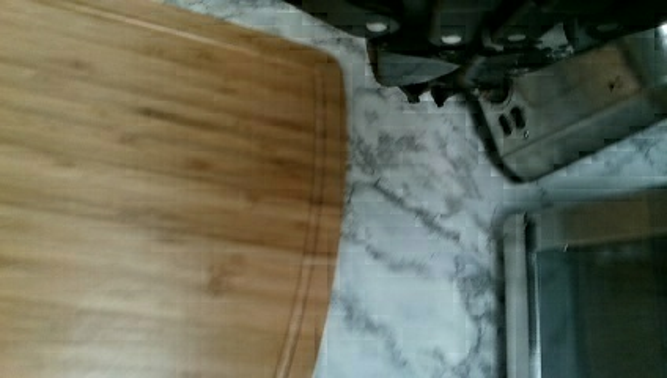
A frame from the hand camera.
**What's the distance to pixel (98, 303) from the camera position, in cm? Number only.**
29.5

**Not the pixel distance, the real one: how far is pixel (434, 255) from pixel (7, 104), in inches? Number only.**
12.5

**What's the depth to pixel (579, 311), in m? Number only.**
0.359

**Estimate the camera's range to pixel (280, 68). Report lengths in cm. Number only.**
36.9

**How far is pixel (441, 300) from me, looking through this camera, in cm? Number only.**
38.5

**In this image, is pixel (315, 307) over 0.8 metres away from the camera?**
no

